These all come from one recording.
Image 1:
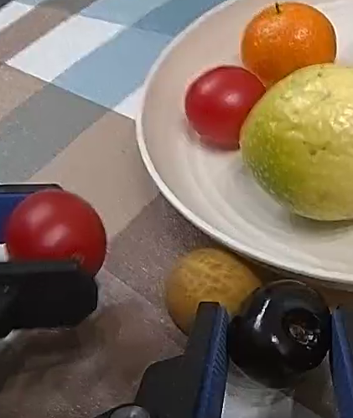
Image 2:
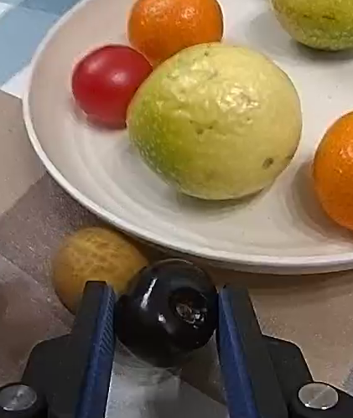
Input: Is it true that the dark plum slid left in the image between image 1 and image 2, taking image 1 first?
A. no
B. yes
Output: B
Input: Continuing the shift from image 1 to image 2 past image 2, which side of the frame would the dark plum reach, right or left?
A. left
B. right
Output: A
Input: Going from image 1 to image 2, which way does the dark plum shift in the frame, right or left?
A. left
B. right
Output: A
